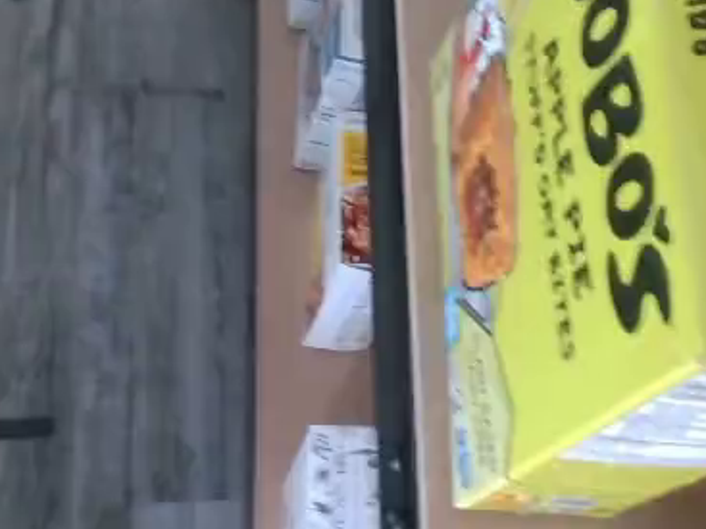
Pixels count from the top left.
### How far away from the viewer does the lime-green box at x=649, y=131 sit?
22.9 cm

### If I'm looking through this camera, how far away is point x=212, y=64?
121.8 cm

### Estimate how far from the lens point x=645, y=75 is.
23.1 cm

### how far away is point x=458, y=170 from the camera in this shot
34.6 cm

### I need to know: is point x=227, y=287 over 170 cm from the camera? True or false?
false

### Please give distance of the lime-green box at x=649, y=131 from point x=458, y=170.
12.0 cm

